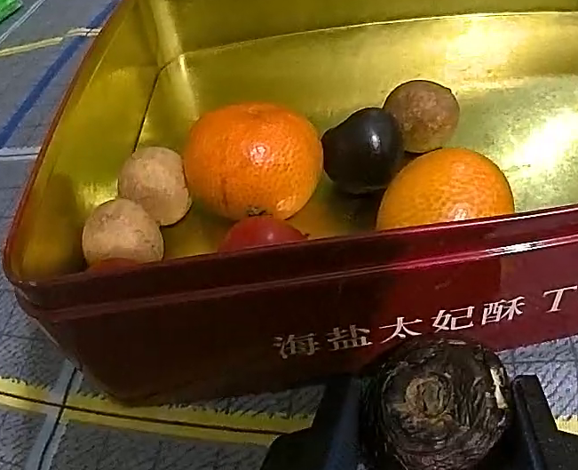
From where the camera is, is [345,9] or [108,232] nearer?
[108,232]

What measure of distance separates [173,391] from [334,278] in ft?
0.19

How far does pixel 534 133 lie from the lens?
7.13 inches

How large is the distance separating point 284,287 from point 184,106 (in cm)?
15.0

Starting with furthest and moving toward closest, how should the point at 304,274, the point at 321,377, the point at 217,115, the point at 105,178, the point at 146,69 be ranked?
the point at 146,69, the point at 105,178, the point at 217,115, the point at 321,377, the point at 304,274

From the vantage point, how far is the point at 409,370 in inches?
4.30

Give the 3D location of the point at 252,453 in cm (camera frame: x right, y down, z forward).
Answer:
(-1.1, 5.2, 12.6)

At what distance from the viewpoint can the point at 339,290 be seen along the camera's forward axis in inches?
4.16

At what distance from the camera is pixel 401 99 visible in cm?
17.0

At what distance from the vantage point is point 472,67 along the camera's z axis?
0.702 ft

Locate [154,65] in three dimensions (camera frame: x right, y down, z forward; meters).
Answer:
(-0.065, -0.077, 0.241)

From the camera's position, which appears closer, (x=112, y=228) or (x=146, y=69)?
(x=112, y=228)

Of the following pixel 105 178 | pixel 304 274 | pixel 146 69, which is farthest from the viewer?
pixel 146 69

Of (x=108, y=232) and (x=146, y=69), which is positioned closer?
(x=108, y=232)

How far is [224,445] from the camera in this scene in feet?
0.42

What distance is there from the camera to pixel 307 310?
110 millimetres

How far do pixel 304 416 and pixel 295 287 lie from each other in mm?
44

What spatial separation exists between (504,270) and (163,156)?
109 mm

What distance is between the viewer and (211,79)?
0.24 meters

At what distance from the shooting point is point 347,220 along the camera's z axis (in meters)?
0.17

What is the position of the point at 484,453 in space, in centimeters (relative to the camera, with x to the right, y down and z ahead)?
(3.7, 4.4, 9.7)

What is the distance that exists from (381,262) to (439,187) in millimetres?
37

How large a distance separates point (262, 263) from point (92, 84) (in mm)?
109
